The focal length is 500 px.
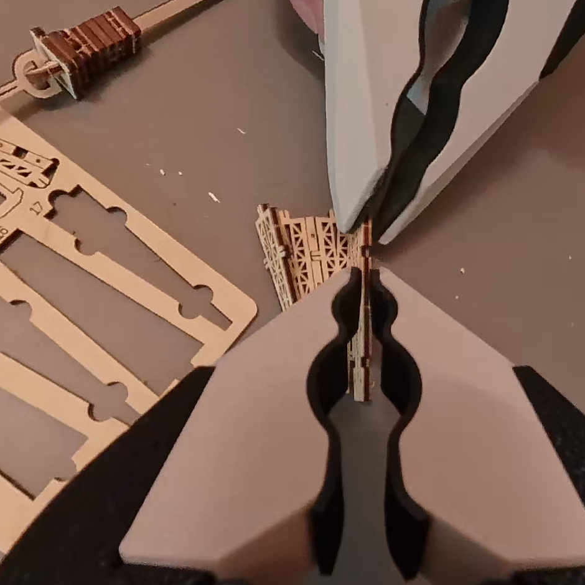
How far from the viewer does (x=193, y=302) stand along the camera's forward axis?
0.525 ft

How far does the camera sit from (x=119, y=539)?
6.8 cm

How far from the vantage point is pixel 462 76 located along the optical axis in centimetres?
13.4

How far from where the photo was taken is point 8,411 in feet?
0.475

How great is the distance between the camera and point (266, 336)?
107 mm

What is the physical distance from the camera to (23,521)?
0.137 m

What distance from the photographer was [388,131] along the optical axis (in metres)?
0.135
